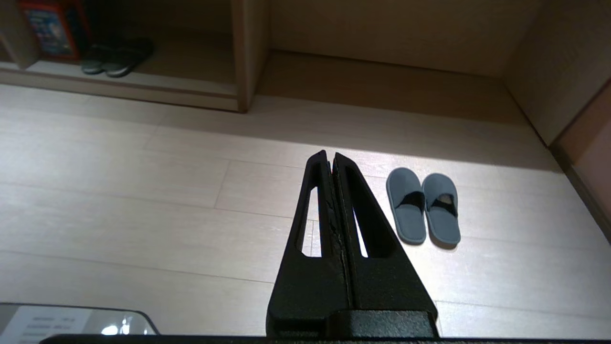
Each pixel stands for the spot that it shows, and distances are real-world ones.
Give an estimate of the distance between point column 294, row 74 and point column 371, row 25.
0.42 m
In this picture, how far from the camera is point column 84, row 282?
Approximately 0.70 m.
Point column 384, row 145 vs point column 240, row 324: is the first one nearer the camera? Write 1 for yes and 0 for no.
0
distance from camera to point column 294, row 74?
1.38 m from the camera.
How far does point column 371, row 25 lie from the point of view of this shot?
The camera is 1.40 m from point column 371, row 25.
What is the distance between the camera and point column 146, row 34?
1.37 m or so.
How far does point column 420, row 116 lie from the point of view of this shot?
Maybe 1.26 m.
